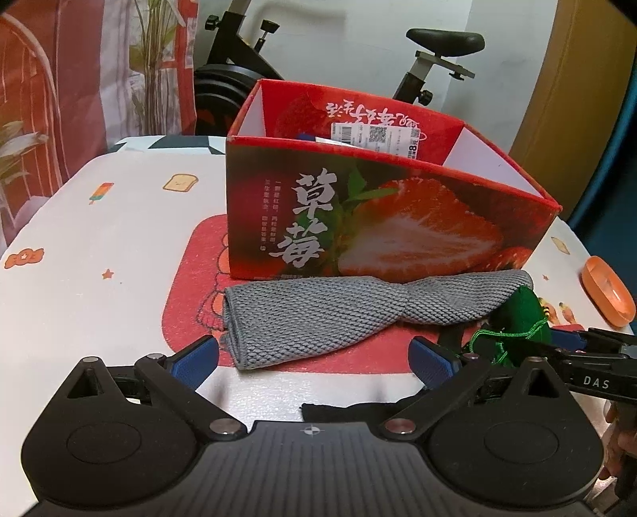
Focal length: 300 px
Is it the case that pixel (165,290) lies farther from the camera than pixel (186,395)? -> yep
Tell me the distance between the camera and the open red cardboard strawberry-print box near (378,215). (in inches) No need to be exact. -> 8
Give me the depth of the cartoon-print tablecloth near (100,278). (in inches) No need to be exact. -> 9
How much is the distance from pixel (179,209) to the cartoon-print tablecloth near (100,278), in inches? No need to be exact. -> 5
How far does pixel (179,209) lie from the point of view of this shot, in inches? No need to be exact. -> 12
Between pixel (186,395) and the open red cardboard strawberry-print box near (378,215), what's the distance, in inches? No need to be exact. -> 7
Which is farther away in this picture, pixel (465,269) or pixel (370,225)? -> pixel (465,269)
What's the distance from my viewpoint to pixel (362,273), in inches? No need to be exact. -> 10
